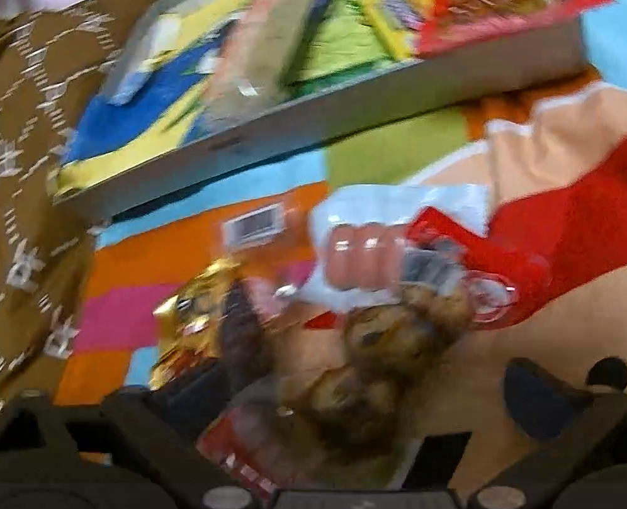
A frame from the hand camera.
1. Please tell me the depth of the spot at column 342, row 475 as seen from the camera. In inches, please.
6.0 inches
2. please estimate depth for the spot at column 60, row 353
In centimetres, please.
29.5 centimetres
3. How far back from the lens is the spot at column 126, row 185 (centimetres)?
28.2 centimetres
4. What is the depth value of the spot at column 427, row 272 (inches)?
6.7 inches
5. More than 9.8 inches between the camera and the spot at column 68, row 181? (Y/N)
Y
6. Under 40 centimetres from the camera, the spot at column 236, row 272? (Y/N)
Y
